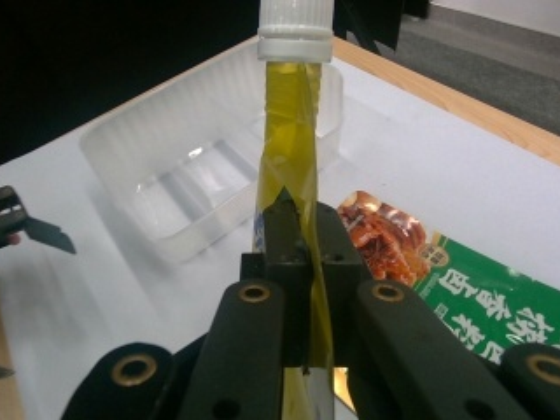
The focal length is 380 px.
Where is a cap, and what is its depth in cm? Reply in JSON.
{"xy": [293, 27], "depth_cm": 9.7}
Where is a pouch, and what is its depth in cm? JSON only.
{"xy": [291, 142], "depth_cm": 11.2}
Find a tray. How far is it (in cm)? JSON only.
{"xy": [193, 175], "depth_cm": 43.3}
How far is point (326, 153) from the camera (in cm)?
38.7
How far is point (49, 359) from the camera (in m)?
0.323
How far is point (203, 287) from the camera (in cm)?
34.1
